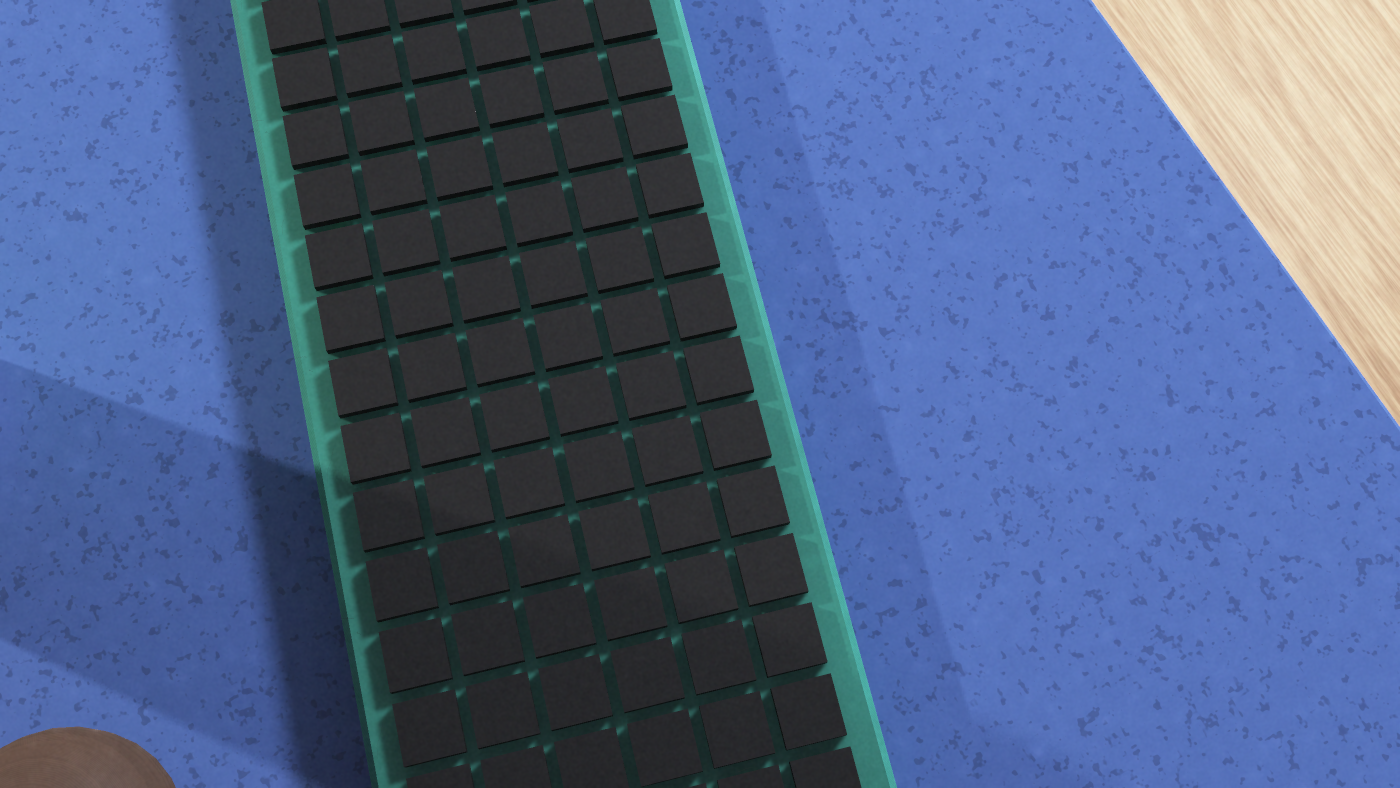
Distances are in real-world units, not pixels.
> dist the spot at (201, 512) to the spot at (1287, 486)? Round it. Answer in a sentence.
Going straight from the spot at (201, 512) to the spot at (1287, 486) covers 0.30 meters.
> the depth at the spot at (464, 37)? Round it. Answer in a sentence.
The camera's distance to the spot at (464, 37) comes out to 0.46 meters.
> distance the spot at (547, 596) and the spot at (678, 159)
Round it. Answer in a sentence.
In the real scene, the spot at (547, 596) and the spot at (678, 159) are separated by 0.13 meters, point to point.
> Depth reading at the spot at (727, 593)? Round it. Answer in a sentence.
Along the camera's viewing axis, the spot at (727, 593) is 0.41 meters out.
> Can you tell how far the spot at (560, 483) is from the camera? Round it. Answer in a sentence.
The camera sees the spot at (560, 483) at a depth of 0.42 meters.
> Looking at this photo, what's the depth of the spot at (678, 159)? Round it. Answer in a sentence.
From where the picture was taken, the spot at (678, 159) is about 0.44 meters away.
